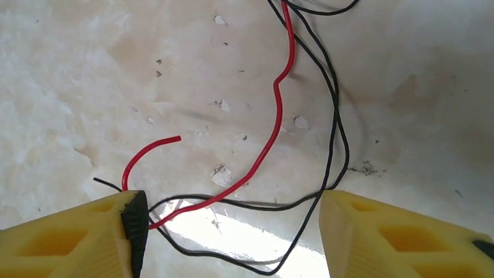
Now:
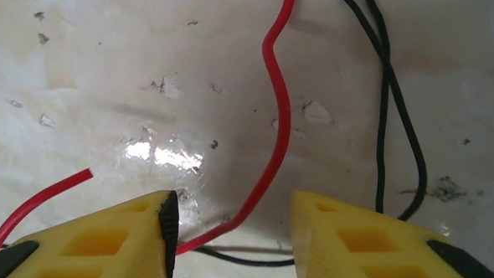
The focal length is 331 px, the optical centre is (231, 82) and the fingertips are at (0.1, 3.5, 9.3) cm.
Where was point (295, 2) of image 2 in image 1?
[293, 64]
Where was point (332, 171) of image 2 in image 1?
[307, 155]
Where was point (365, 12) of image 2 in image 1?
[327, 72]
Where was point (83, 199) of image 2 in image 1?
[163, 169]
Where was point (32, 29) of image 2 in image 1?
[153, 68]
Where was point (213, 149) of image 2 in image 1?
[244, 140]
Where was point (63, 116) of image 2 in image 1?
[161, 118]
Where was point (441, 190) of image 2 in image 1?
[364, 168]
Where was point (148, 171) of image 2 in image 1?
[204, 152]
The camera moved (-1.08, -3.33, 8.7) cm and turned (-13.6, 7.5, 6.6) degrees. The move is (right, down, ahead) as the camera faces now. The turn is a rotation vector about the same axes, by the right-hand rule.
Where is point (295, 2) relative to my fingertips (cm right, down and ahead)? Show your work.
In image 1: (293, 64)
Lens distortion: small
With the camera's turn undone = (293, 64) rotated by (13.6, -7.5, -6.6) degrees = (243, -21)
Parallax in x = 243 - 295 = -52 px
Pixels from centre = 243 - 231 = 12 px
Depth = (focal length * move right - pixels from centre * move ahead) / parallax = (331 * (-1.08) - 12 * 8.7) / (-52) = (-357.48 - 104.4) / (-52) = -461.88 / (-52) = 8.9 cm
Right of the camera = (x - centre x) * depth / focal length = (295 - 231) * 8.9 / 331 = 1.7 cm
Down from the camera = (y - centre y) * depth / focal length = (2 - 82) * 8.9 / 331 = -2.2 cm
From the fingertips = (right, down, depth) - fingertips = (1.7, -2.2, 8.9) - (0.1, 3.5, 9.3) = (1.6, -5.7, -0.4) cm
Between the fingers? no
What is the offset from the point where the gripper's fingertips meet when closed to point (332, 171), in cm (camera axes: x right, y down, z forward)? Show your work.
In image 1: (307, 155)
Lens distortion: small
With the camera's turn undone = (307, 155) rotated by (13.6, -7.5, -6.6) degrees = (264, 68)
Parallax in y = 68 - 171 = -103 px
Pixels from centre = 68 - 82 = -14 px
Depth = (focal length * move down - pixels from centre * move ahead) / parallax = (331 * (-3.33) - (-14) * 8.7) / (-103) = (-1102.23 - (-121.8)) / (-103) = -980.43 / (-103) = 9.5 cm
Right of the camera = (x - centre x) * depth / focal length = (332 - 231) * 9.5 / 331 = 2.9 cm
Down from the camera = (y - centre y) * depth / focal length = (171 - 82) * 9.5 / 331 = 2.6 cm
From the fingertips = (right, down, depth) - fingertips = (2.9, 2.6, 9.5) - (0.1, 3.5, 9.3) = (2.8, -0.9, 0.2) cm
Between the fingers? maybe
